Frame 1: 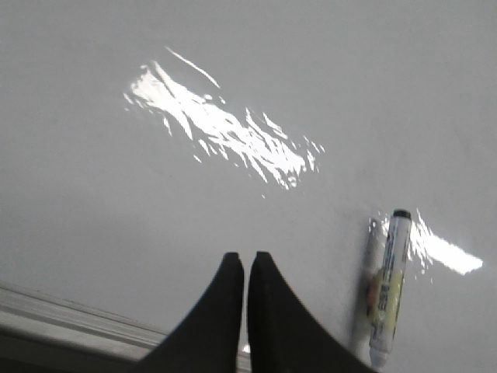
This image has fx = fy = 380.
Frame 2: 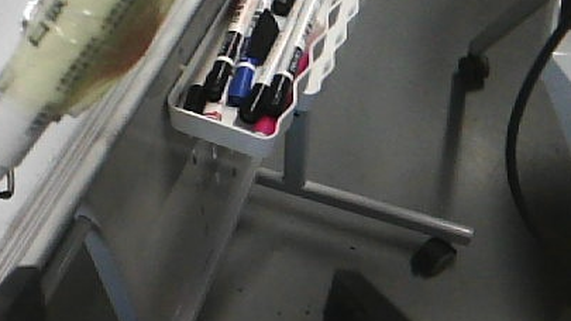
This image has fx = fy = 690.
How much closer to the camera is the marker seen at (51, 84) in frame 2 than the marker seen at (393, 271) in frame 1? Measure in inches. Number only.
4.7

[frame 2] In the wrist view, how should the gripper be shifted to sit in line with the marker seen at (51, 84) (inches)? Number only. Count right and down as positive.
-1.2, -0.9

